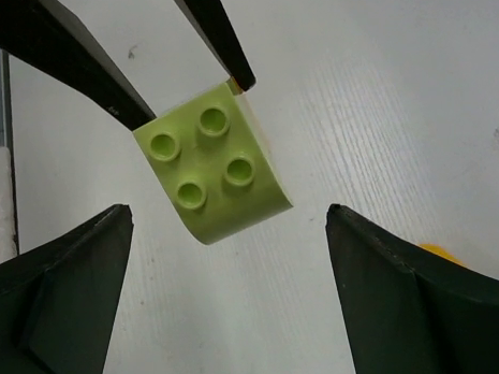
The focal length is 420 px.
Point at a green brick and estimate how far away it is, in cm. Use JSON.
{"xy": [207, 160], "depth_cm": 12.3}
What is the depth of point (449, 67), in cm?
38.5
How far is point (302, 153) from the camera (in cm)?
37.7
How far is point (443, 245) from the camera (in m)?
0.332
